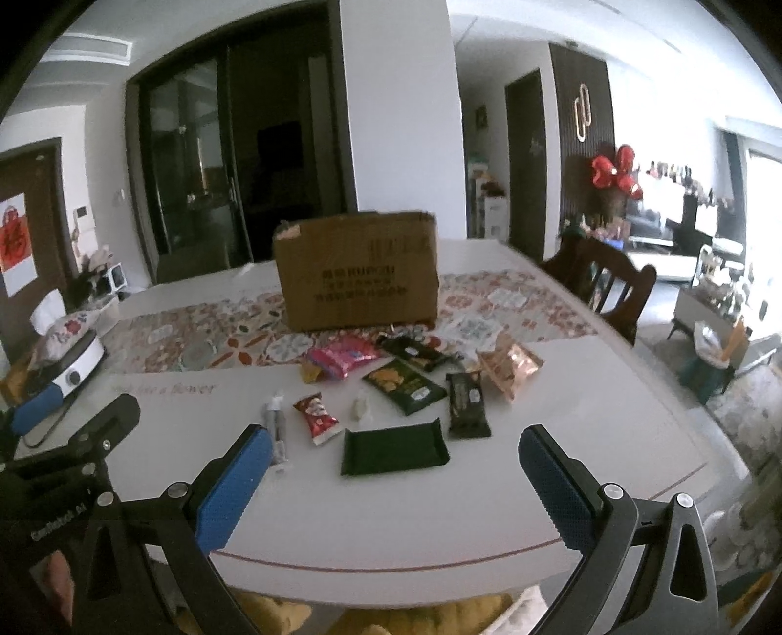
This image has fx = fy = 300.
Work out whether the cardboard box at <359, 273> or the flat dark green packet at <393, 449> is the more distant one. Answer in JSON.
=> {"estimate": "cardboard box"}
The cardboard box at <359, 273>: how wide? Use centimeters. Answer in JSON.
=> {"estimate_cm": 22.5}
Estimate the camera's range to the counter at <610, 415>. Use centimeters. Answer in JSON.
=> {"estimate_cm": 25.5}
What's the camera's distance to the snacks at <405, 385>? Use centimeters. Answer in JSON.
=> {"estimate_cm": 31.9}
